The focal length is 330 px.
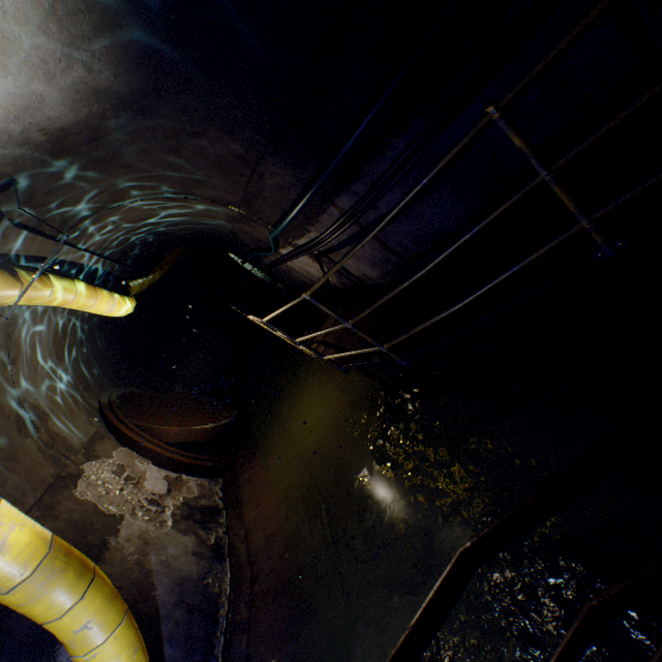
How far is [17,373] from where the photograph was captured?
14.6ft

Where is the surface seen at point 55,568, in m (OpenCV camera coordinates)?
(-1.98, 1.71, 2.38)

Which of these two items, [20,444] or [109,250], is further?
[109,250]

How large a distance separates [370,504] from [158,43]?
16.1ft

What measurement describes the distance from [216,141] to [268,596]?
17.5 feet

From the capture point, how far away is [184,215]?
5891 millimetres

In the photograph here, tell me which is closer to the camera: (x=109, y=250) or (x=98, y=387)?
(x=109, y=250)

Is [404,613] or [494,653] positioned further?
[404,613]

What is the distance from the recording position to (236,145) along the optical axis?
134 inches

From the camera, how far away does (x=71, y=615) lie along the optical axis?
2.46m

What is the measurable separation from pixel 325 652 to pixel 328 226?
4.64 m

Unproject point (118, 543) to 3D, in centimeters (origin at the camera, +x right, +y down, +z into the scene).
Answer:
(-254, 254, 396)

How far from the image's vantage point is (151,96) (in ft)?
9.09

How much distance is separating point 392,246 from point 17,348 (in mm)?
5184

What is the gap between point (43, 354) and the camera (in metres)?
5.20

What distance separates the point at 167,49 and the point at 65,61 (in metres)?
0.68

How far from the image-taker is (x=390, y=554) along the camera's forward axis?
11.4ft

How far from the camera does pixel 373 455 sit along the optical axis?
4.38 m

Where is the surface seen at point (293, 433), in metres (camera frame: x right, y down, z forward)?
(-0.80, 2.18, 7.02)

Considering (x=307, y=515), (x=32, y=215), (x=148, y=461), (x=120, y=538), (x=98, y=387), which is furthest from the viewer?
(x=98, y=387)

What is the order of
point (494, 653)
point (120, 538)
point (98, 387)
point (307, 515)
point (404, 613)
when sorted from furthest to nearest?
point (98, 387)
point (307, 515)
point (120, 538)
point (404, 613)
point (494, 653)

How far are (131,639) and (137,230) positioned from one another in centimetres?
585

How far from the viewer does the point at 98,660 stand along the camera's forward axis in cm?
256
